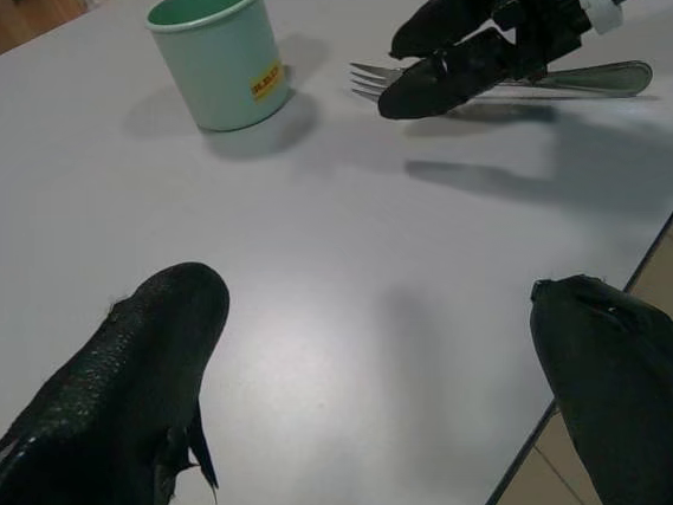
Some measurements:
Prompt: how far is the surface at [444, 349] from the metal fork near [569, 78] in real life
In centimetres, please.
Response: 20.4 centimeters

Prompt: I need to know which of the metal fork near [569, 78] and the surface at [498, 217] is farther from the camera.
Response: The metal fork near [569, 78]

Prompt: how far the surface at [472, 302] from the surface at [470, 60]
In centimetres, please.
Response: 11.8 centimeters

Prompt: Between the surface at [288, 406] and the surface at [111, 98], how far is it, in centimetres?
Response: 34.2 centimeters

